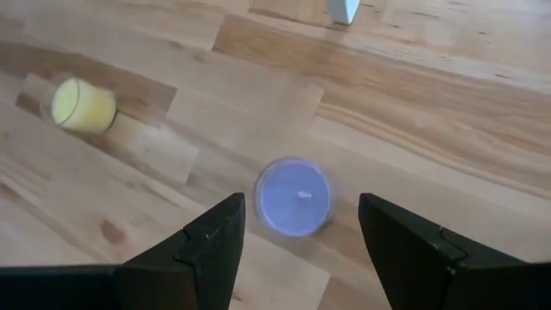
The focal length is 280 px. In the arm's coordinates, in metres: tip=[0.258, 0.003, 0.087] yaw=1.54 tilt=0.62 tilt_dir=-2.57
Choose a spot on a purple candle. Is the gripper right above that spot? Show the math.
Purple candle: pixel (294, 197)
Where the gripper would land: (347, 201)
Gap right in the picture ~ -0.028 m
Gap up in the picture ~ 0.002 m
Picture right, in the arm's axes = (cos(yaw), sin(yaw)) = (cos(1.54), sin(1.54)) = (0.031, 1.000)
Picture up, in the arm's axes = (-sin(yaw), cos(yaw)) = (-1.000, 0.031)
Move = gap right * picture right + gap up * picture up = -0.028 * (0.031, 1.000) + 0.002 * (-1.000, 0.031) = (-0.003, -0.028) m
New position = tip + move = (0.258, 0.003) + (-0.003, -0.028) = (0.255, -0.025) m
Distance to move = sqrt((-0.003)**2 + (-0.028)**2) = 0.028 m
Lined up (within 0.02 m)? 0.028 >= 0.02, so no
